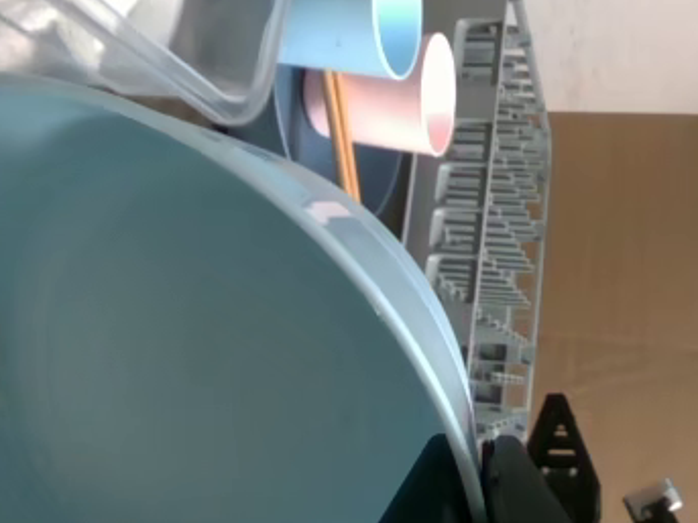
depth order the surface at (7, 501) vs the surface at (686, 452) - farther	the surface at (686, 452)
estimated 3D distance, the surface at (621, 37) to the surface at (7, 501)	93.5 cm
the surface at (194, 302) camera distance	13.1 cm
the surface at (686, 452) to the surface at (395, 106) straight line	87.9 cm
measured depth of the surface at (621, 37)	87.6 cm
the surface at (395, 106) z distance from camera	39.2 cm
